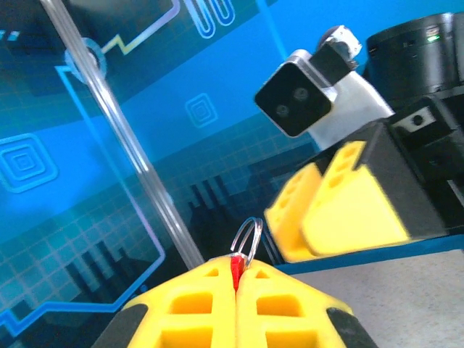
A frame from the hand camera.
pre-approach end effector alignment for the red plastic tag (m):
right 0.00; up 0.01
